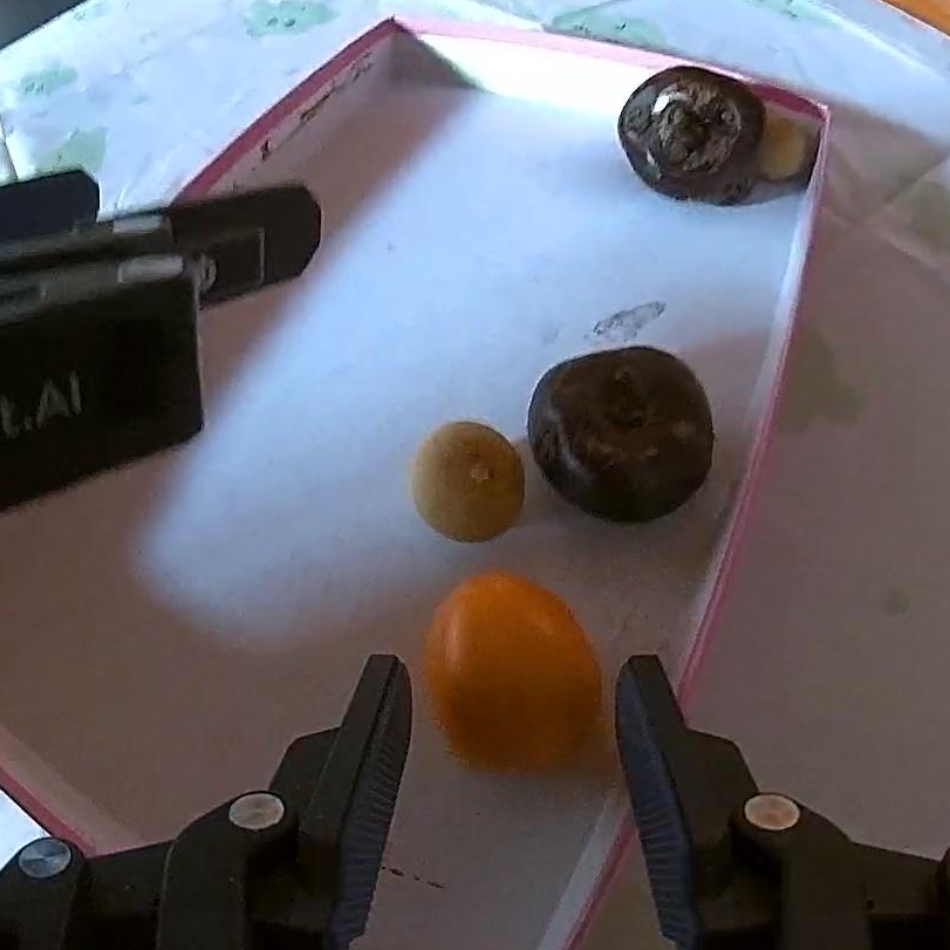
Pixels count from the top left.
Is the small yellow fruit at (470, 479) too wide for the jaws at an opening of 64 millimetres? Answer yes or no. No
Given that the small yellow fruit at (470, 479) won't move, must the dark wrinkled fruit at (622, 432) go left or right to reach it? Left
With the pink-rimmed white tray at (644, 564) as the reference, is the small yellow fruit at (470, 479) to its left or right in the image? Left
